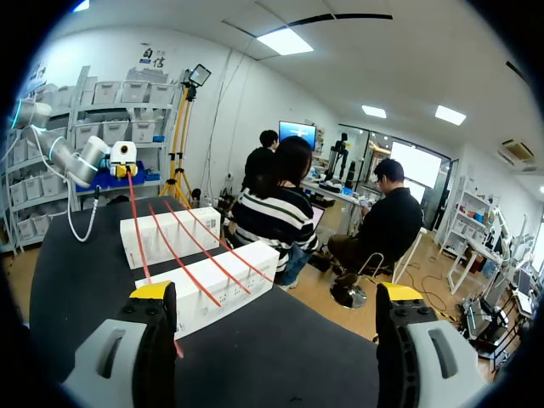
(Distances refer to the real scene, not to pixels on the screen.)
**Between the spot at pixel (427,182) and the spot at pixel (280,57), how far is it?**
about 2.85 m

**What's the distance to the spot at pixel (280,57) from the camera position?**
about 2.22 m

**Report the depth value at the spot at pixel (250,298).**
about 0.34 m

**If you measured from the camera, how much farther would the spot at pixel (345,105) be than the spot at pixel (252,139)?**
about 0.89 m

**Which lies at the greater depth: the spot at pixel (427,182) or the spot at pixel (353,86)?**
the spot at pixel (353,86)

**Is the separation between the spot at pixel (350,344) and the camera under 0.6 m? Write 1 for yes and 0 for no.**
1

**Could you tell me how far apart the spot at pixel (350,344) and the spot at pixel (353,86) really are?**
about 3.80 m

**Length of the straight line joining the spot at pixel (250,298) and the spot at pixel (345,105)?**
about 5.09 m

